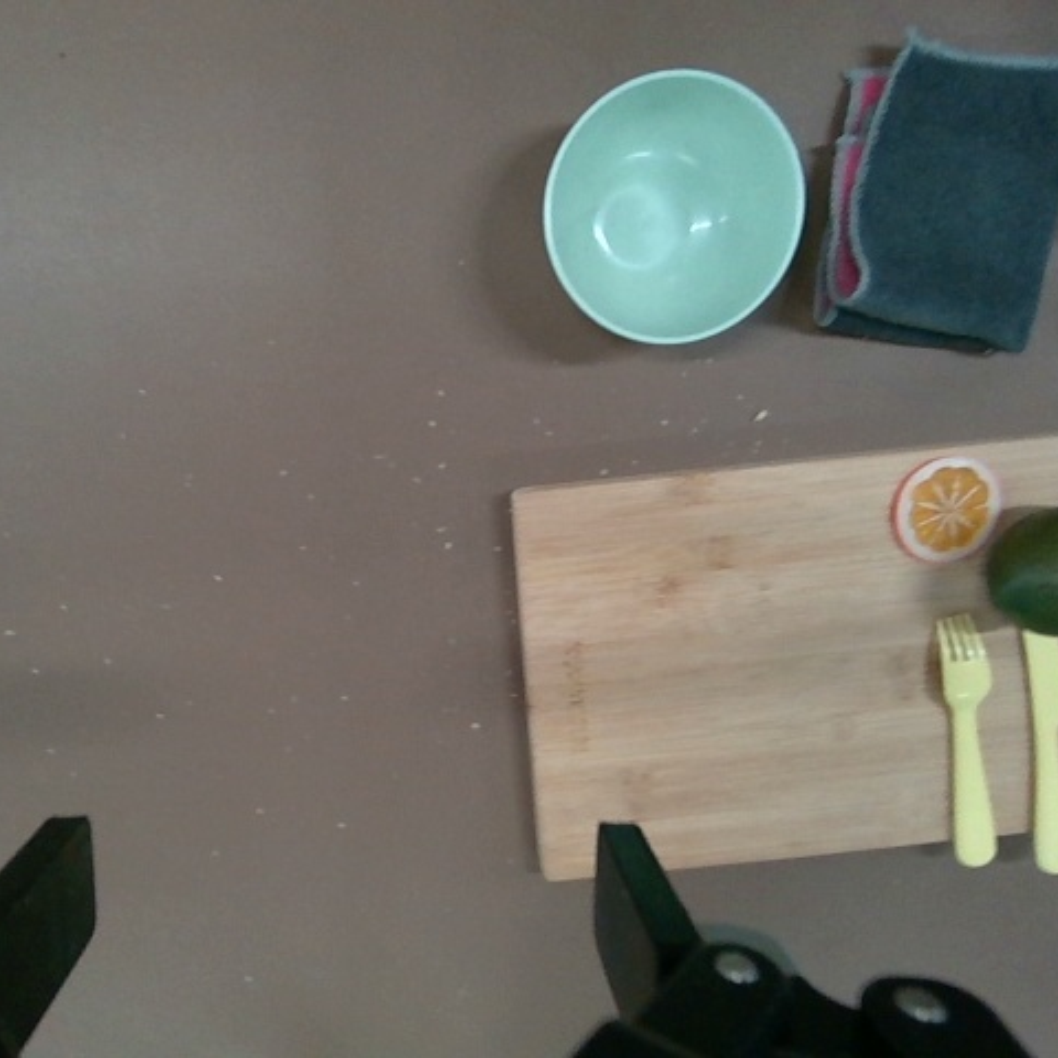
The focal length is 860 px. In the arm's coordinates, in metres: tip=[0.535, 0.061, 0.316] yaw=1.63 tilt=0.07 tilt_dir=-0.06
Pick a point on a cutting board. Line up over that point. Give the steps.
Cutting board: pixel (735, 695)
Spot straight below the gripper: (388, 532)
Gap right in the picture ≈ 0.195 m
Gap up in the picture ≈ -0.094 m
Picture right, in the arm's axes = (cos(yaw), sin(yaw)) = (cos(1.63), sin(1.63)) = (-0.059, 0.998)
Picture up, in the arm's axes = (-sin(yaw), cos(yaw)) = (-0.998, -0.059)
Move = gap right * picture right + gap up * picture up = 0.195 * (-0.059, 0.998) + (-0.094) * (-0.998, -0.059) = (0.082, 0.200) m
Target = tip + move = (0.535, 0.061) + (0.082, 0.200) = (0.617, 0.261) m
Length of the move = sqrt(0.082^2 + 0.200^2) = 0.216 m
Lined up to begin with (within 0.02 m)? 0.216 >= 0.02, so no
